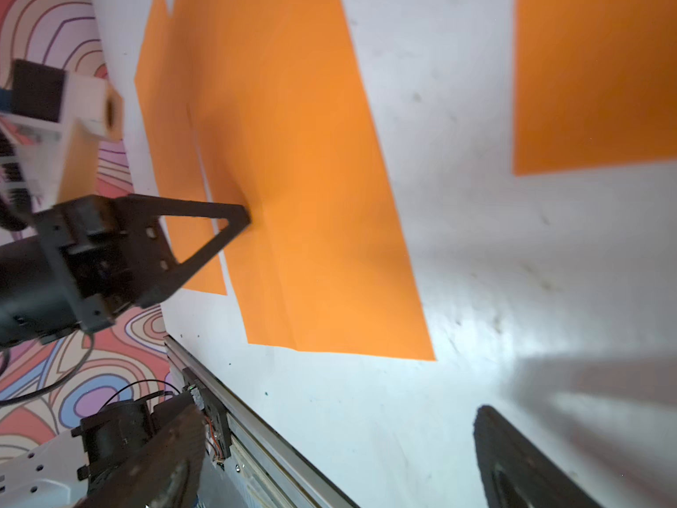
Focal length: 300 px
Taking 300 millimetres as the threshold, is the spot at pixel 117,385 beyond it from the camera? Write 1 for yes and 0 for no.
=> 1
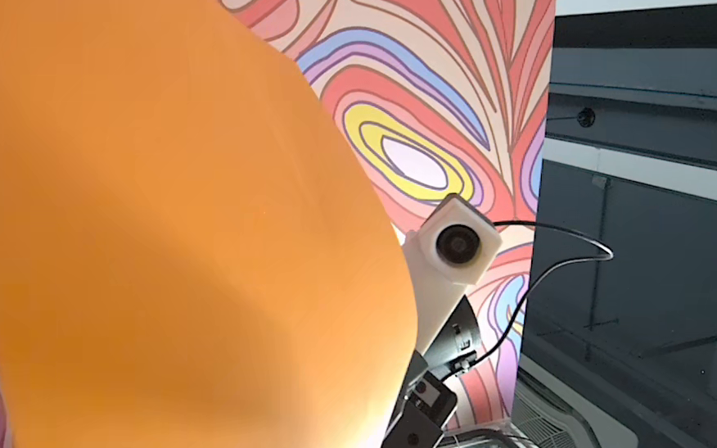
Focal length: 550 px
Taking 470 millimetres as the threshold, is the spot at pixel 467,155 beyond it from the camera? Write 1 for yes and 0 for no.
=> 1
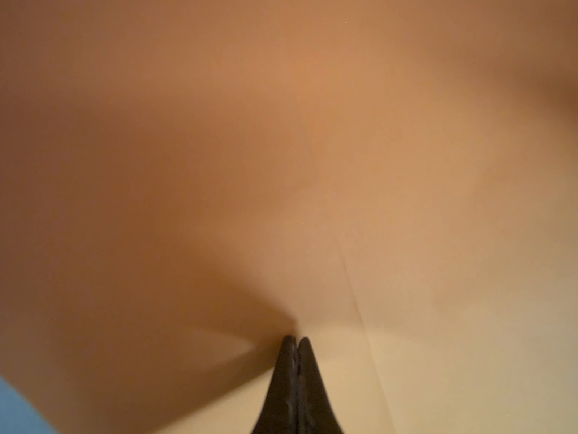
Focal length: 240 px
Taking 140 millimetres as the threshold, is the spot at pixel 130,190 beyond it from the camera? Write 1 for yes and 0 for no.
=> 0
